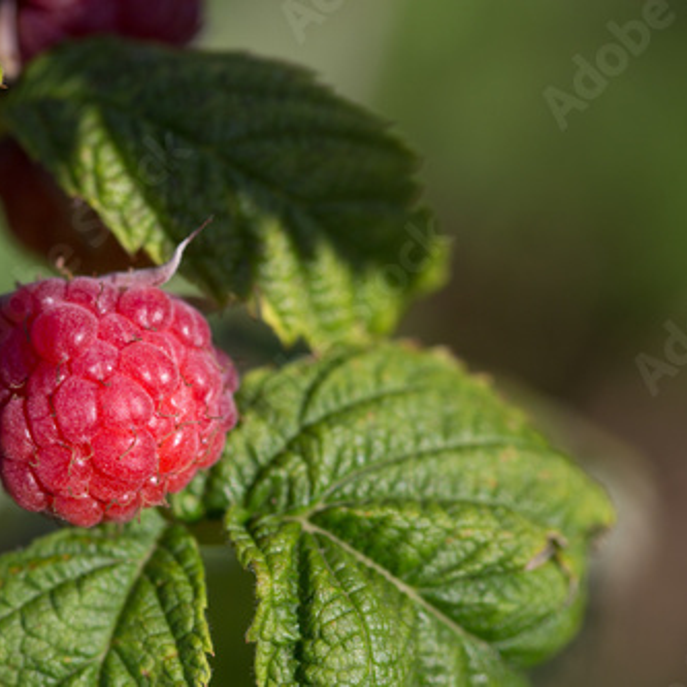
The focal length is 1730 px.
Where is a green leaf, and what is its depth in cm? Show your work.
Pixel: (242, 176)
Opposite edges: (27, 73), (440, 279)
Size in pixels = √((440 - 27)² + (279 - 73)²) = 462 px
Real size ≈ 3.8 cm
Distance = focal length · real size / size in pixels = 1730 · 3.8 / 462 = 14.2 cm
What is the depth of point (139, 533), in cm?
13.5
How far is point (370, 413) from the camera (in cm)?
14.1
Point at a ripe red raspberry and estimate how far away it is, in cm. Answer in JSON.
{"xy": [102, 393], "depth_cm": 12.4}
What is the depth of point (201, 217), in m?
0.138
